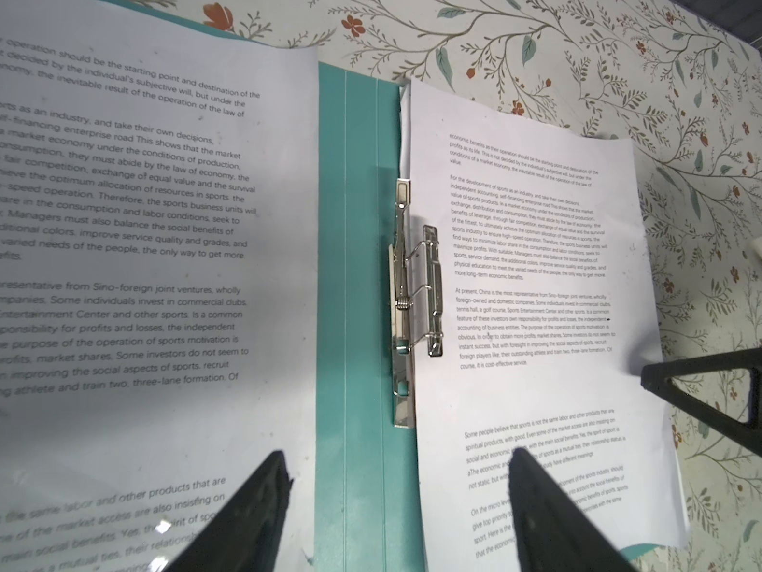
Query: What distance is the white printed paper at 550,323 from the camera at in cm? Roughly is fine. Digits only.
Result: 24
